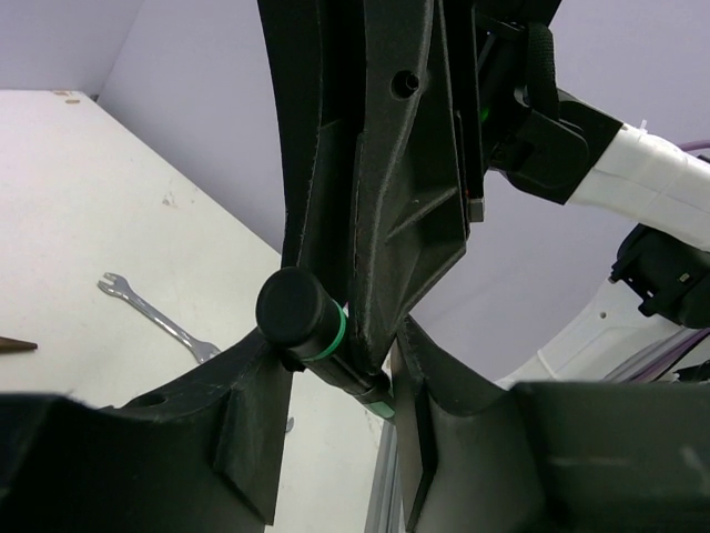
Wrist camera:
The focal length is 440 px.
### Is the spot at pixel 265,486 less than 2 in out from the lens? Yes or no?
No.

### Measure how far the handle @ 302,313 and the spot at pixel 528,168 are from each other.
7.2 in.

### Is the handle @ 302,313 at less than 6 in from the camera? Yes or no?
Yes.

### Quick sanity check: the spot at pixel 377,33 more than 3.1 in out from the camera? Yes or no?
Yes.

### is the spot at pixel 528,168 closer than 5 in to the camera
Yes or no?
No.

